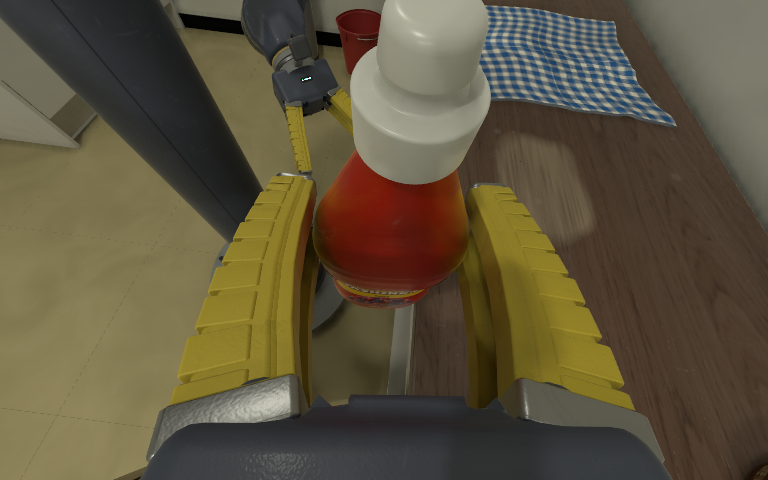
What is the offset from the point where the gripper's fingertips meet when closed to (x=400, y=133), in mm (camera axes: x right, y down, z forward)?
(0, -9, -94)

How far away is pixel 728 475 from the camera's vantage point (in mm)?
214

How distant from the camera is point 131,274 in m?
1.06

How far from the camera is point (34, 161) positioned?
1277 mm

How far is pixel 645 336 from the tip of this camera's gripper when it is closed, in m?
0.29

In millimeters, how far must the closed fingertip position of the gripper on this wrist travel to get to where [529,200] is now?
254

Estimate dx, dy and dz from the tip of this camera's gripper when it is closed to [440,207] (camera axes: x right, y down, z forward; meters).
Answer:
(0.014, 0.002, -0.064)

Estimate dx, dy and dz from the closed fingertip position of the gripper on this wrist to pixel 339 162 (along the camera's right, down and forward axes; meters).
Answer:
(-0.231, -0.386, 1.237)

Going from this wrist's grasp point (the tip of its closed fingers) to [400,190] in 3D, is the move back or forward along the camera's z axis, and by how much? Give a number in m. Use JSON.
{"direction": "back", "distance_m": 0.074}

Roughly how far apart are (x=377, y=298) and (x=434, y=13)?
0.557 feet

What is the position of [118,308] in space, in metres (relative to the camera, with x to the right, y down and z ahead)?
(-0.983, 0.254, 0.999)

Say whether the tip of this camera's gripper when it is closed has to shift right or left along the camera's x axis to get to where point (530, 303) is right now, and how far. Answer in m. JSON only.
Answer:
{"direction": "right", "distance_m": 0.039}

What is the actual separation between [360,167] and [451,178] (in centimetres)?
2.7

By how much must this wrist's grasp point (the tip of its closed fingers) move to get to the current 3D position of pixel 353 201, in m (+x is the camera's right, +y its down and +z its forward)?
(-0.013, -0.001, -0.061)

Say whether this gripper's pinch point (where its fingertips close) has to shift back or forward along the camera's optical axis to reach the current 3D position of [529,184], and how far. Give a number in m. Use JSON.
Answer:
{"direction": "forward", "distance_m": 0.193}

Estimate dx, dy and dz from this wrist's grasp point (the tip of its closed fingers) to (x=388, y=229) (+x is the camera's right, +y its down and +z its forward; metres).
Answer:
(-0.002, 0.008, -0.058)

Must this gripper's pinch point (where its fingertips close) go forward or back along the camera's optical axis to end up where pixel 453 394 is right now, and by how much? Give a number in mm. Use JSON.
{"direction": "forward", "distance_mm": 82}

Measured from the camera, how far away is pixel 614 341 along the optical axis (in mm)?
257

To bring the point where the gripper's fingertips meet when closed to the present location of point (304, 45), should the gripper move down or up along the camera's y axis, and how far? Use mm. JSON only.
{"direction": "up", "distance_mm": 231}

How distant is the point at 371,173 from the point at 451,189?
25 mm
